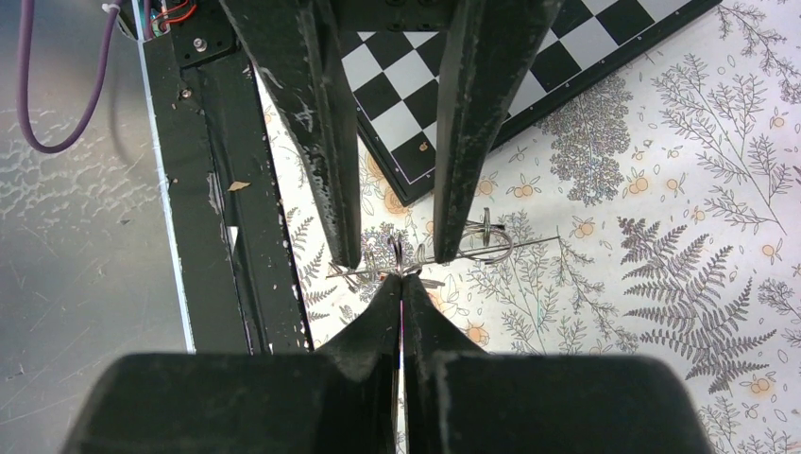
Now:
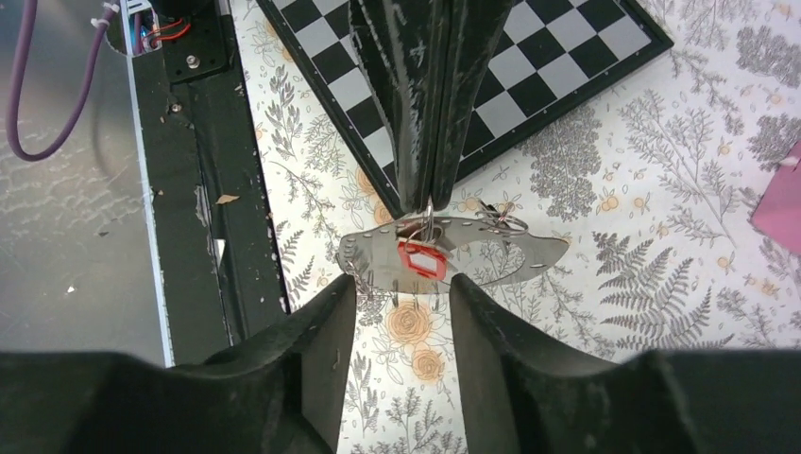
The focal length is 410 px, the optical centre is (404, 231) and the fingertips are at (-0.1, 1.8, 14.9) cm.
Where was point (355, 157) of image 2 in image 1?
[363, 141]
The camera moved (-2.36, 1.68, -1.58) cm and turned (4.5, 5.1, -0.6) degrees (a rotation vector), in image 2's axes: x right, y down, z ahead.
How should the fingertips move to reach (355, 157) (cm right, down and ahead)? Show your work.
In image 1: (363, 141)
Lens distortion: small
Without the rotation = (363, 141) rotated by (-4.5, -5.1, 0.6) degrees = (327, 173)
Parallax in x = 327 - 355 = -28 px
Pixels from centre = 327 - 404 = -77 px
Depth = (focal length × move right - pixels from centre × move ahead) / parallax = (410 × (-2.36) - (-77) × (-1.58)) / (-28) = (-967.6 - 121.66) / (-28) = -1089.26 / (-28) = 38.9 cm
Right of the camera = (x - centre x) × depth / focal length = (355 - 404) × 38.9 / 410 = -4.6 cm
Down from the camera = (y - centre y) × depth / focal length = (157 - 231) × 38.9 / 410 = -7.0 cm
From the fingertips = (right, down, depth) - fingertips = (-4.6, -7.0, 38.9) - (-0.1, 1.8, 14.9) = (-4.5, -8.8, 24.0) cm
Between the fingers? no
